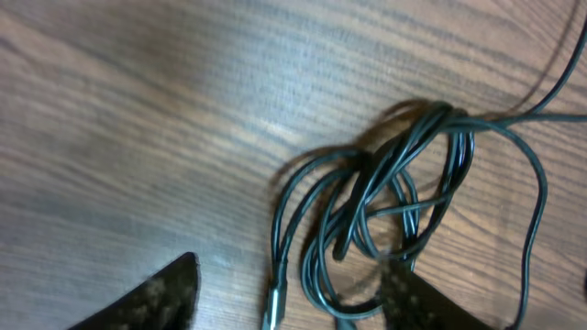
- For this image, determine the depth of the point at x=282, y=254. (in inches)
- 6.9 inches.
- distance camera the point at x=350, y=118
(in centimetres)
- 17.0 centimetres.
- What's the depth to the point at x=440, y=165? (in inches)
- 7.7 inches.
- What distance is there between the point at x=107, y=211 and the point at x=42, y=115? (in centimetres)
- 5.1 centimetres.
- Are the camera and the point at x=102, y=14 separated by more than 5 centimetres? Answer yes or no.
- Yes.
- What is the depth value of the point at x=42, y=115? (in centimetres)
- 13.1 centimetres.
